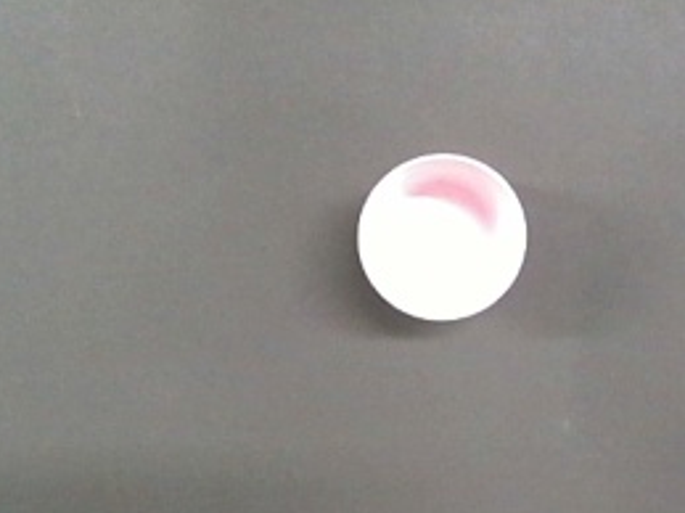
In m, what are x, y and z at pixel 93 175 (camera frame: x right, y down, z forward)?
(-0.129, -0.041, 0.567)

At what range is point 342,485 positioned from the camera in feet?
1.856

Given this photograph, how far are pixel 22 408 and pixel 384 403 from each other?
197 mm

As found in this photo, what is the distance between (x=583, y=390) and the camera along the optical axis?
550mm

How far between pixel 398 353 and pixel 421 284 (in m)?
0.043

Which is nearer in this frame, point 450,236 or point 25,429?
point 450,236

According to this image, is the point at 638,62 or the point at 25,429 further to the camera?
the point at 25,429

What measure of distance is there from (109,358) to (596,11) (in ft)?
1.045

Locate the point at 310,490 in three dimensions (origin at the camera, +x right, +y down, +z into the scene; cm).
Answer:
(-1.7, 13.0, 56.7)

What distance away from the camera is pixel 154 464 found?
0.574 meters

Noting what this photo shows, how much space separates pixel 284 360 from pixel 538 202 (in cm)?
16.2

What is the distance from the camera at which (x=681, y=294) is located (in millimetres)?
542

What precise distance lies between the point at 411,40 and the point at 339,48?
0.123 feet

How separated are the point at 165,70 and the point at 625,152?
24.5 cm

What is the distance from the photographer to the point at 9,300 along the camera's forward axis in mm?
576

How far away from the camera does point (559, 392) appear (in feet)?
1.809

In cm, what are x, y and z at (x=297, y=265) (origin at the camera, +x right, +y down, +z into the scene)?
(-2.3, 0.6, 56.1)

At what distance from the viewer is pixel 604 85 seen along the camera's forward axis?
0.539 m

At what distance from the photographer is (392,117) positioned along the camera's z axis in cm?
55.1

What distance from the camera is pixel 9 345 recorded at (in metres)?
0.577
